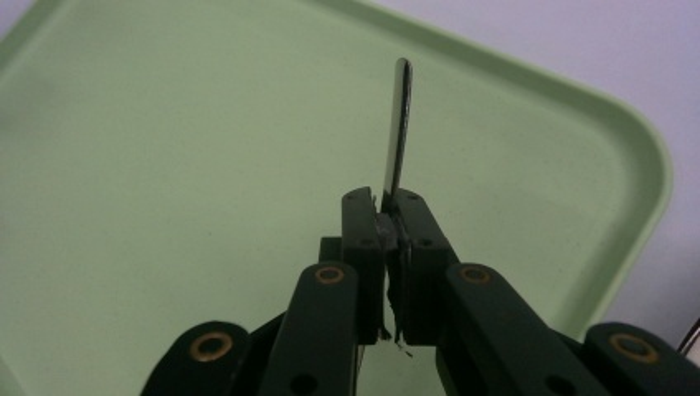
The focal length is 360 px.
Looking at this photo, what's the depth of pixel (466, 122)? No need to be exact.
16 cm.
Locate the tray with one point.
(167, 124)
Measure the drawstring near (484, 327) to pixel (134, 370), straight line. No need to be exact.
I can't spot any drawstring.
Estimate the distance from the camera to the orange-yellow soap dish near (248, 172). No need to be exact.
This image doesn't seem to have an orange-yellow soap dish in it.
